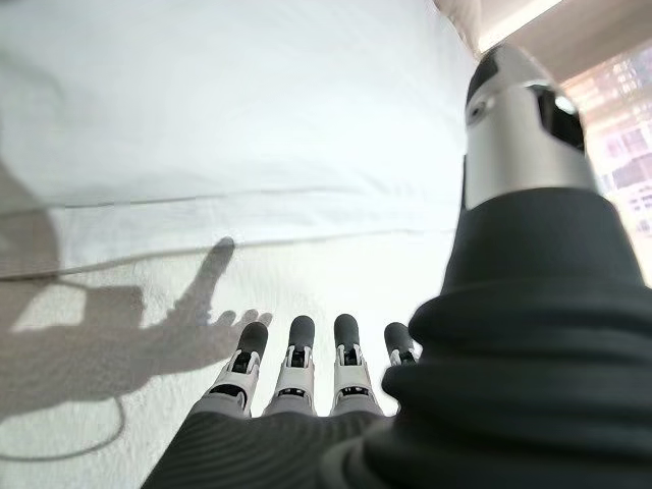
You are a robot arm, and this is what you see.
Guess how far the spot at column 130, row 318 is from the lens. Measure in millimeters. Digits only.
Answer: 266
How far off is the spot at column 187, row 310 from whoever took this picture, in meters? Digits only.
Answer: 0.275
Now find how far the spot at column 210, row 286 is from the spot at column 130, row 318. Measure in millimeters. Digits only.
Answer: 68
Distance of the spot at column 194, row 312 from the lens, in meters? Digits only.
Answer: 0.276
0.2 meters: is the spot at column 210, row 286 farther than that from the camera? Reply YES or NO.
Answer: YES
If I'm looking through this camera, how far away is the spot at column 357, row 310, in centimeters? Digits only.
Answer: 30.5
